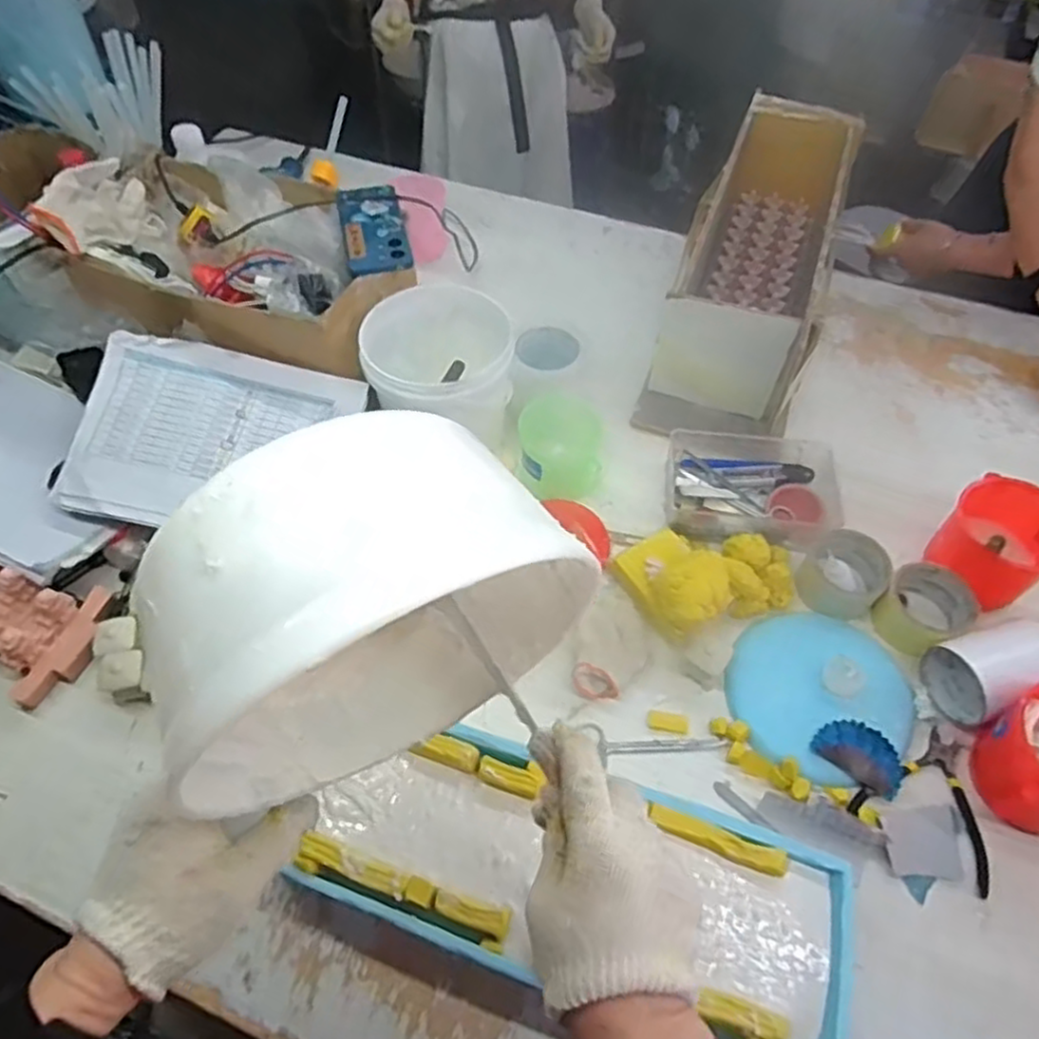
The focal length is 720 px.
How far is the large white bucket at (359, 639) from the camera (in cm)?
37.2
